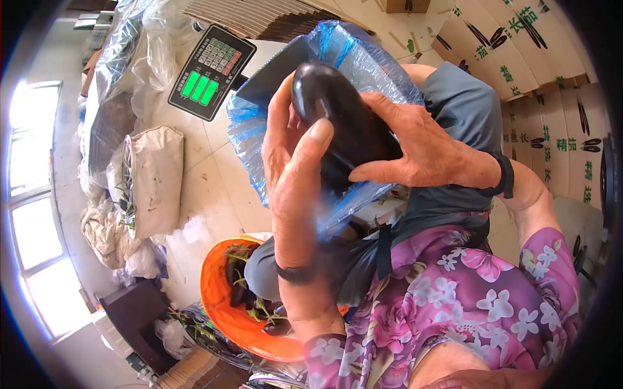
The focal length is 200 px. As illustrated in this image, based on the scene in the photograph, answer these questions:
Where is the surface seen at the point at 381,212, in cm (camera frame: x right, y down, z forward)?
(24.3, 10.1, 66.9)

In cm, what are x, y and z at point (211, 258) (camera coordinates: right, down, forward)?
(-40.3, 30.1, 68.0)

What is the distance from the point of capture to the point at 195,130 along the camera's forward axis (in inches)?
34.40

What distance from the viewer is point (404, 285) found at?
270mm

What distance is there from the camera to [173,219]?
3.000 ft

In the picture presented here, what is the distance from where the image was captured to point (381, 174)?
0.181 metres

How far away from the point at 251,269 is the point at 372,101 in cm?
34.1

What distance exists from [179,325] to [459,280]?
213.8 centimetres

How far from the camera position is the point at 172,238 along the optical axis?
3.584 ft

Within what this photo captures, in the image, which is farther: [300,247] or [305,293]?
[305,293]

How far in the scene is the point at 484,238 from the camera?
0.305m

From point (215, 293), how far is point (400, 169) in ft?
3.053

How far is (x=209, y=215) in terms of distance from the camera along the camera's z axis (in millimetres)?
927

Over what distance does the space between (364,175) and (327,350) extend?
0.236m

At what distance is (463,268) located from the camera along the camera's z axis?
0.199m

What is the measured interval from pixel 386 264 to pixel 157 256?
1.702 meters

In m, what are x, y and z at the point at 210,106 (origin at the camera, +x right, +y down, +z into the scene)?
(-0.275, -0.209, 0.458)

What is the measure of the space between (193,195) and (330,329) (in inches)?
38.15

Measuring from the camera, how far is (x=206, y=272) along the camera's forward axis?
0.688 metres
